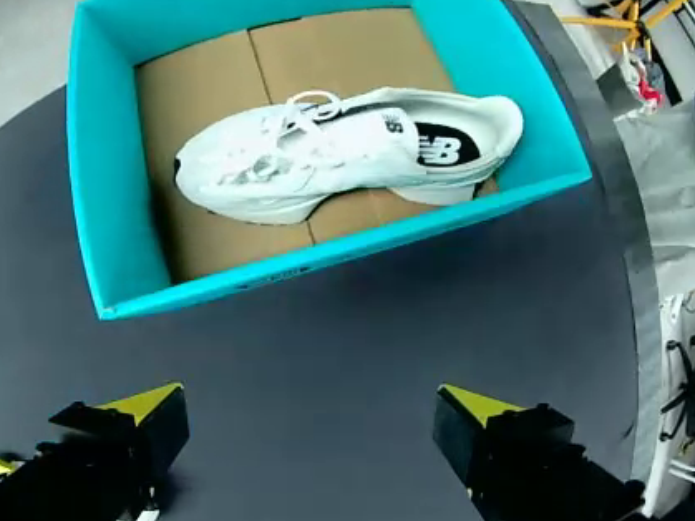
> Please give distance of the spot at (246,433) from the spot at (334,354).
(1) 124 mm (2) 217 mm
(1) 124 mm
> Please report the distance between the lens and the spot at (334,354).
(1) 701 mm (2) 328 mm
(2) 328 mm
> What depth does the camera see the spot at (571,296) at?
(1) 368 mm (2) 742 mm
(1) 368 mm
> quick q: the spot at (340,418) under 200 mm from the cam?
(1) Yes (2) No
(2) No
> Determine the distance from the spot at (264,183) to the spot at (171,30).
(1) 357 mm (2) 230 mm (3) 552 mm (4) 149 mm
(2) 230 mm
